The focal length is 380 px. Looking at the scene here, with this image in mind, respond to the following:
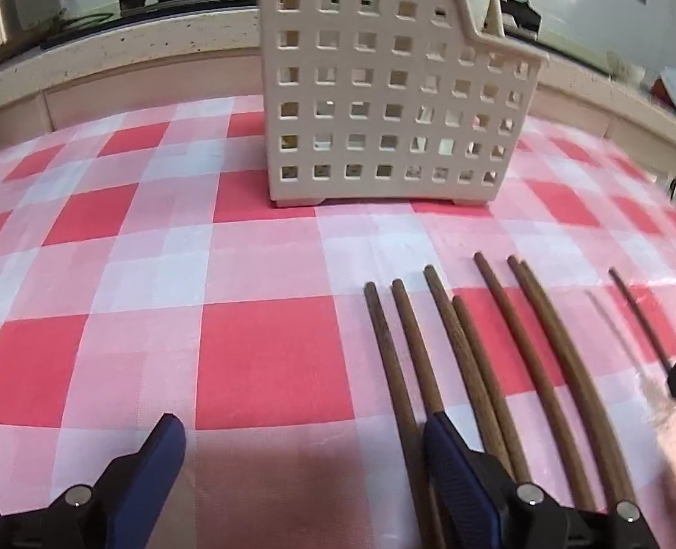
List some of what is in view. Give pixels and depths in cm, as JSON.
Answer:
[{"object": "checked cloth", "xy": [124, 264], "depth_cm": 16.9}, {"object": "loose chopsticks", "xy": [476, 343], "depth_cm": 14.9}]

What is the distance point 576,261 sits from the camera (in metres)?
0.203

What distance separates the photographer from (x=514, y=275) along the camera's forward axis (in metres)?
0.185

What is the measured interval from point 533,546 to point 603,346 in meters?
0.147

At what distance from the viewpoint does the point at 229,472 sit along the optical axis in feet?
0.347

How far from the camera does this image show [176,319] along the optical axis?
0.484 ft

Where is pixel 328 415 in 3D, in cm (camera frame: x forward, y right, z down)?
(12.4, -0.3, 4.9)

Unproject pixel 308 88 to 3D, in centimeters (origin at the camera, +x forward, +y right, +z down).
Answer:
(16.0, -1.2, -8.7)

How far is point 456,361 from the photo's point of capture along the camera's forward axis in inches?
5.67

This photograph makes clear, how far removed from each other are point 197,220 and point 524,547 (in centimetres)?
20.1

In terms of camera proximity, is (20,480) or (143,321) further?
(143,321)

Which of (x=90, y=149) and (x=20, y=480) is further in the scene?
(x=90, y=149)

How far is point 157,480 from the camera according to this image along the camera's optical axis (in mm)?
77

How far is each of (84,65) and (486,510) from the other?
1.427ft

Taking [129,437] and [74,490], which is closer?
[74,490]

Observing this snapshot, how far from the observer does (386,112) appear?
17.5 centimetres

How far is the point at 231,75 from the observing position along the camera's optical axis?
1.089 ft

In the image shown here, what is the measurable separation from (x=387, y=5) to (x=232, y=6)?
11.85 inches
